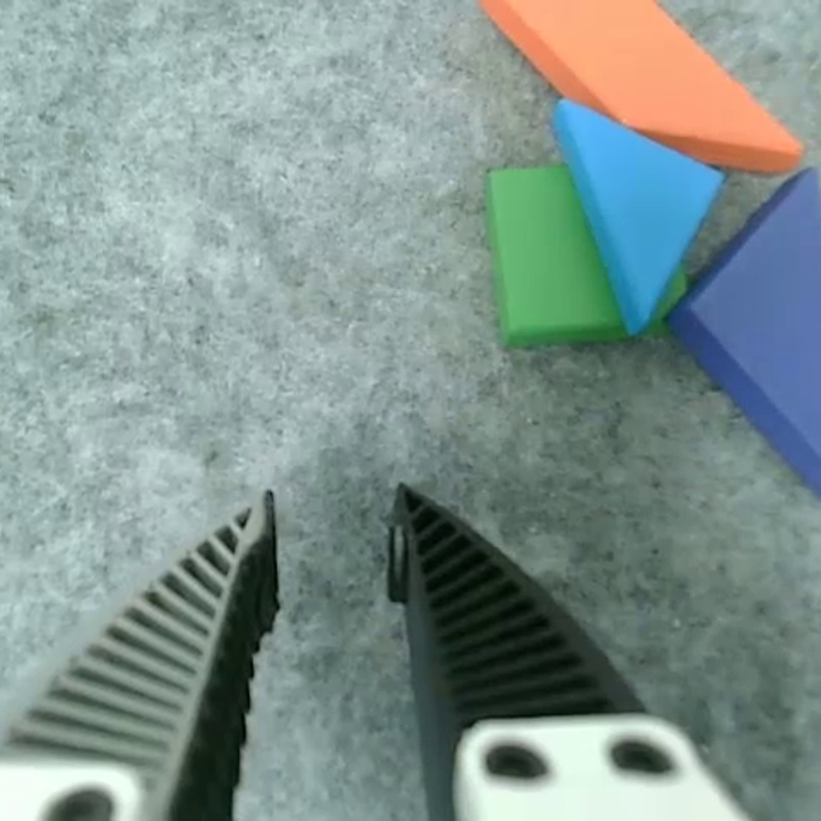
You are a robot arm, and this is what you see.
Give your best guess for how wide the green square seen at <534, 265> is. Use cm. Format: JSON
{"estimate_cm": 1.9}
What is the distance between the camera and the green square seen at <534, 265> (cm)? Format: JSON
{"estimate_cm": 14.3}
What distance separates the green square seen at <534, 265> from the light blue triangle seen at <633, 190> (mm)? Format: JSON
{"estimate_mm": 21}
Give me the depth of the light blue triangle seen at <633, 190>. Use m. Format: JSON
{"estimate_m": 0.137}
